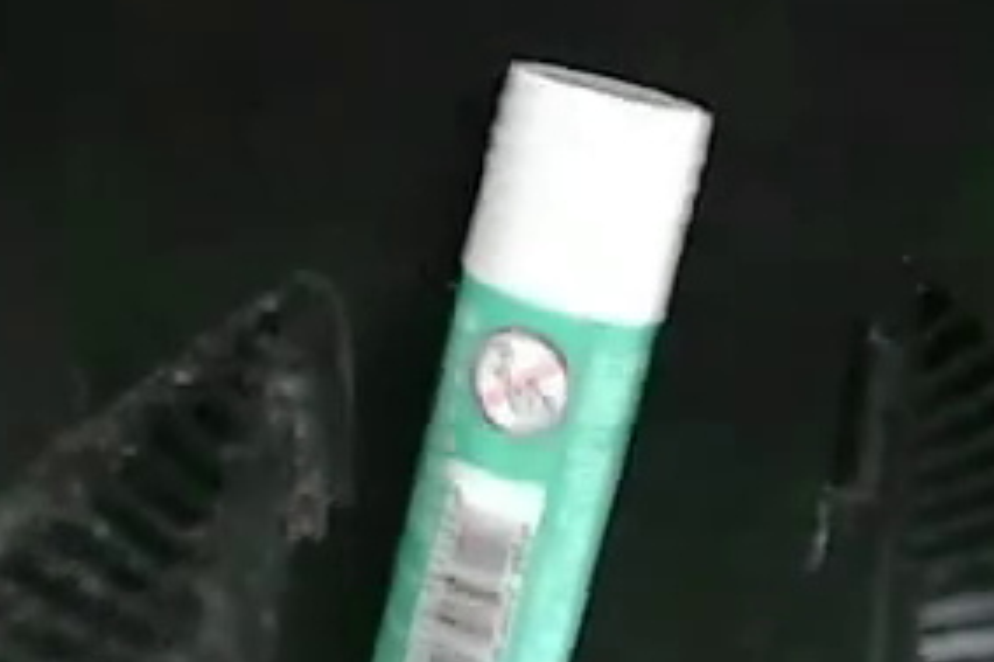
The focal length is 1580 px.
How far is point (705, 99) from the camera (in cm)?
17.1
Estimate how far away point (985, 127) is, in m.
0.182
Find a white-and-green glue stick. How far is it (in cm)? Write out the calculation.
Position in the image: (533, 513)
Edges: (418, 462), (608, 510)
Span in the image = √((608 - 418)² + (510 - 462)²) = 196 px
Physical span ≈ 2.0 cm
Depth = focal length · physical span / span in the image = 1580 · 2.0 / 196 = 16.1 cm
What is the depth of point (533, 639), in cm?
15.9
